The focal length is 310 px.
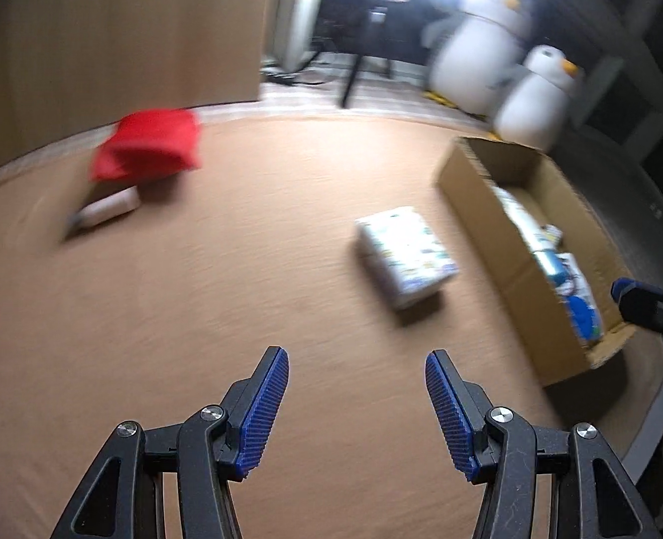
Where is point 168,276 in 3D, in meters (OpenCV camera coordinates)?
(-0.125, 0.005, 0.212)

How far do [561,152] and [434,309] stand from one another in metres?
0.606

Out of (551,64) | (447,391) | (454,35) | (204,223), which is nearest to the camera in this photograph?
(447,391)

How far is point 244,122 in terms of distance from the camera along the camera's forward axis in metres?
0.325

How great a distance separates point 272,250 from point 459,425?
7.75 inches

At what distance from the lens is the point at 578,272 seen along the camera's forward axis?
0.915 ft

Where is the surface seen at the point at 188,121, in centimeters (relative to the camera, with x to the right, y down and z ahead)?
(-14.8, -14.9, 26.2)

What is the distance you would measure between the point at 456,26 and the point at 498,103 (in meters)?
0.162

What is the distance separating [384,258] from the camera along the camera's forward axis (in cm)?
22.9

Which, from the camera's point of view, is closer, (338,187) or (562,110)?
(338,187)

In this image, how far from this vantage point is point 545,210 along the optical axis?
0.336 m

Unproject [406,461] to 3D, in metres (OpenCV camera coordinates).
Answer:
(0.048, 0.130, 0.173)

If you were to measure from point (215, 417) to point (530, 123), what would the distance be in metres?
0.517

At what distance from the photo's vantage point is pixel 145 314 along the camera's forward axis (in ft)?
0.633

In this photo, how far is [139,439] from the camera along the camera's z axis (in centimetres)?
6.2

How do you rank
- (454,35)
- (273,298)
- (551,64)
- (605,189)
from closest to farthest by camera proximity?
(273,298) < (551,64) < (454,35) < (605,189)

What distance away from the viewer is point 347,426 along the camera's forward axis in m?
0.182

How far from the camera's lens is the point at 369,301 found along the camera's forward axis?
0.234 meters

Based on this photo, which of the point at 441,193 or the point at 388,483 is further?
the point at 441,193

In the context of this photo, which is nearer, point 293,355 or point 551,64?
point 293,355

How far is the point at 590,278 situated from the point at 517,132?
253 mm

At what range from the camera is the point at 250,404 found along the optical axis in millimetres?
83

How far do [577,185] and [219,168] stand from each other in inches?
24.91
